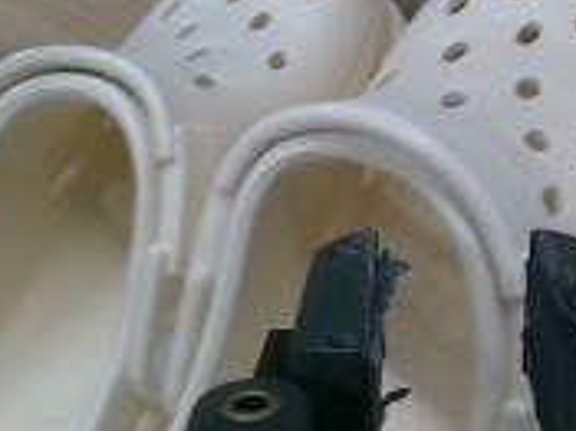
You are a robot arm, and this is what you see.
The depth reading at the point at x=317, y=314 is 9 centimeters.
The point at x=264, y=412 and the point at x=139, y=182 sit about 11 centimeters from each other.
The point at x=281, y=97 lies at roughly 23 centimeters from the camera.
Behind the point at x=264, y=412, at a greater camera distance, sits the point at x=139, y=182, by 11 centimeters.
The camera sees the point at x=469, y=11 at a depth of 21 centimeters.
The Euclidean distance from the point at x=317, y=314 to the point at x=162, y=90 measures 11 centimeters.
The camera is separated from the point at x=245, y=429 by 7 centimeters.
